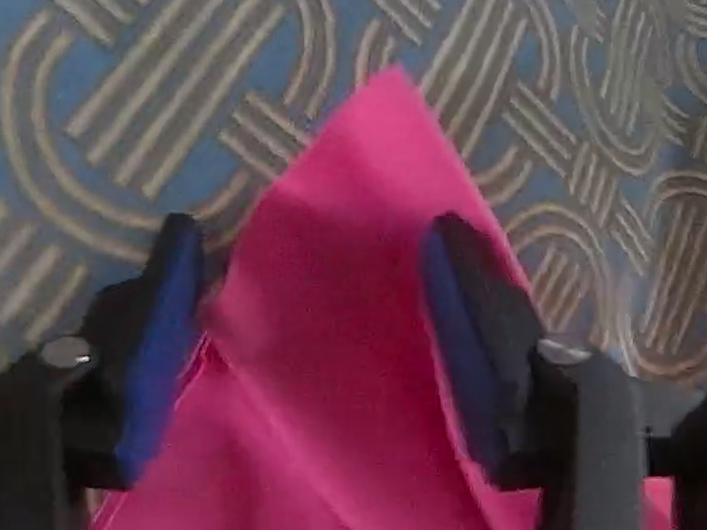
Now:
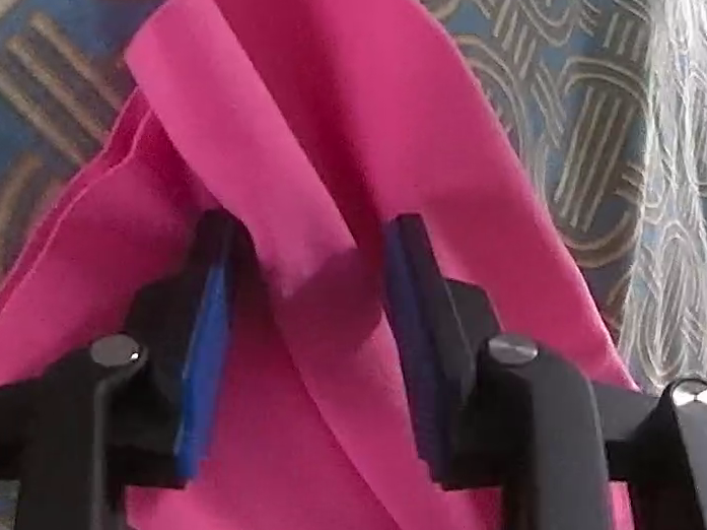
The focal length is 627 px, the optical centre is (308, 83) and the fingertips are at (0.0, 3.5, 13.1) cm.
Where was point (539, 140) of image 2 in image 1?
[621, 283]
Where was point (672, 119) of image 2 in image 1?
out of view
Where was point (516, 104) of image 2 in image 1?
[595, 256]
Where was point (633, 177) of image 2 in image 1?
out of view
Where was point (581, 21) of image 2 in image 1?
[669, 133]
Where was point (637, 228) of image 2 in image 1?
out of view
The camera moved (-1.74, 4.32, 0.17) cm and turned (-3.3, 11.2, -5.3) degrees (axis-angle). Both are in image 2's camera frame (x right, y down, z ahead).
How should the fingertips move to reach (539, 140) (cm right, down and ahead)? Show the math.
Match in image 1: (621, 283)
Lens distortion: too large to triangulate
Depth ≈ 19.7 cm
Right of the camera ≈ 7.6 cm
Down from the camera ≈ 1.9 cm
Offset = (right, down, depth) - fingertips = (7.6, 1.9, 19.7) - (0.0, 3.5, 13.1) = (7.6, -1.6, 6.6) cm
If I closed now, would that point be between the fingertips? no
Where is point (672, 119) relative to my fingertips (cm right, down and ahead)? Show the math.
Match in image 1: out of view, so can't triangulate
Depth ≈ 28.6 cm
Right of the camera ≈ 18.9 cm
Down from the camera ≈ 1.9 cm
Offset = (right, down, depth) - fingertips = (18.9, 1.9, 28.6) - (0.0, 3.5, 13.1) = (18.9, -1.6, 15.5) cm
If I closed now, would that point be between the fingertips? no
